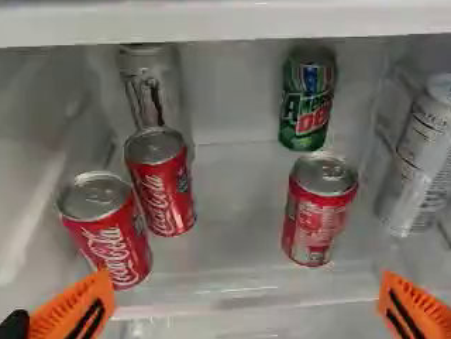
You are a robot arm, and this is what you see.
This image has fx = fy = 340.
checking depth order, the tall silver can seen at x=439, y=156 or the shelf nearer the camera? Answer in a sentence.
In the depth comparison of the tall silver can seen at x=439, y=156 and the shelf, the closer one is the tall silver can.

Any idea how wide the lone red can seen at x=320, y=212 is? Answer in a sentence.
Edge to edge, the lone red can seen at x=320, y=212 spans 5.2 centimeters.

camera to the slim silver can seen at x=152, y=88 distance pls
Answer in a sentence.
Seen from the camera, the slim silver can seen at x=152, y=88 lies at a depth of 34.4 centimeters.

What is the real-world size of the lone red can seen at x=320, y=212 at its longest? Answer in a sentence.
In real life, the lone red can seen at x=320, y=212 is about 10.9 centimeters long.

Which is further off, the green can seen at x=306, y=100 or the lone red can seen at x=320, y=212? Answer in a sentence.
Looking at the green can seen at x=306, y=100 and the lone red can seen at x=320, y=212, the one further back is the green can.

